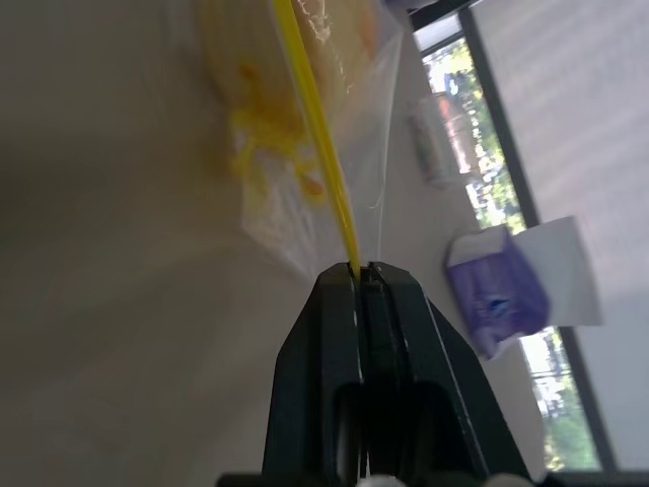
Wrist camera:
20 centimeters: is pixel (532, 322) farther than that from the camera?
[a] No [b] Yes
[b] Yes

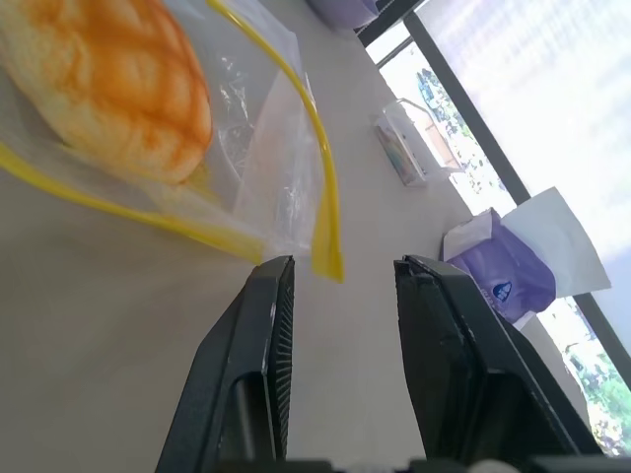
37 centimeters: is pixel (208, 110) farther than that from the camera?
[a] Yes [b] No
[b] No

